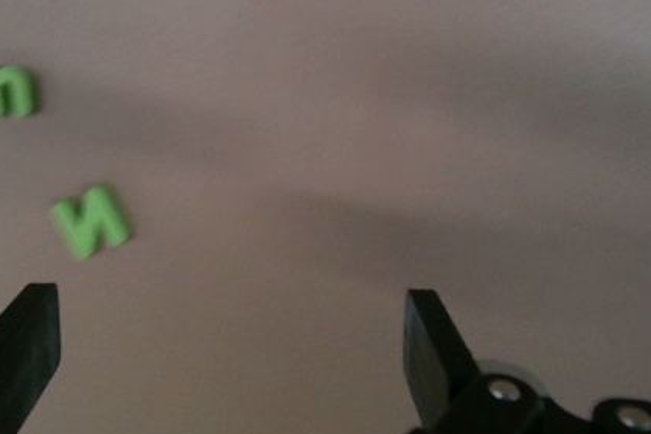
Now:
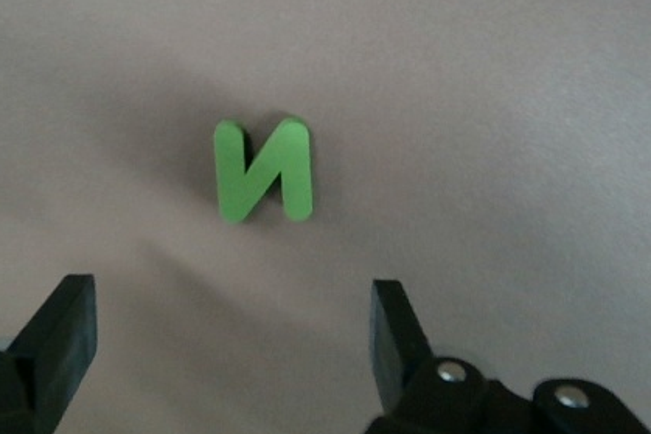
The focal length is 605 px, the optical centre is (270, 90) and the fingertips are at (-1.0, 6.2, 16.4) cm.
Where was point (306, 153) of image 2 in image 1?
[108, 203]
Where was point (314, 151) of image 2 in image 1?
[119, 199]
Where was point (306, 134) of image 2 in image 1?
[103, 192]
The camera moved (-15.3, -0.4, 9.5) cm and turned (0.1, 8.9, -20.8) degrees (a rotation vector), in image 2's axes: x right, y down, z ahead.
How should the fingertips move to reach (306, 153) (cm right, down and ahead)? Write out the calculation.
In image 1: (108, 203)
Lens distortion: small
Without the rotation = (108, 203) rotated by (-0.1, -8.9, 20.8) degrees = (-28, 125)
Shift in x = -28 - 306 = -334 px
Pixels from centre = -28 - 270 = -298 px
Depth = (focal length · move right - pixels from centre · move ahead) / shift = (605 · (-15.3) - (-298) · 9.5) / (-334) = (-9256.5 - (-2831)) / (-334) = -6425.5 / (-334) = 19.2 cm
Right of the camera = (x - centre x) · depth / focal length = (306 - 270) · 19.2 / 605 = 1.1 cm
Down from the camera = (y - centre y) · depth / focal length = (153 - 90) · 19.2 / 605 = 2.0 cm
From the fingertips = (right, down, depth) - fingertips = (1.1, 2.0, 19.2) - (-1.0, 6.2, 16.4) = (2.1, -4.2, 2.8) cm
Is that point where the fingertips would close? no
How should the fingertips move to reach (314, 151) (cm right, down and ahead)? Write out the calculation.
In image 1: (119, 199)
Lens distortion: small
Without the rotation = (119, 199) rotated by (-0.1, -8.9, 20.8) degrees = (-15, 125)
Shift in x = -15 - 314 = -329 px
Pixels from centre = -15 - 270 = -285 px
Depth = (focal length · move right - pixels from centre · move ahead) / shift = (605 · (-15.3) - (-285) · 9.5) / (-329) = (-9256.5 - (-2707.5)) / (-329) = -6549 / (-329) = 19.9 cm
Right of the camera = (x - centre x) · depth / focal length = (314 - 270) · 19.9 / 605 = 1.4 cm
Down from the camera = (y - centre y) · depth / focal length = (151 - 90) · 19.9 / 605 = 2.0 cm
From the fingertips = (right, down, depth) - fingertips = (1.4, 2.0, 19.9) - (-1.0, 6.2, 16.4) = (2.4, -4.2, 3.5) cm
Is that point where the fingertips would close? no
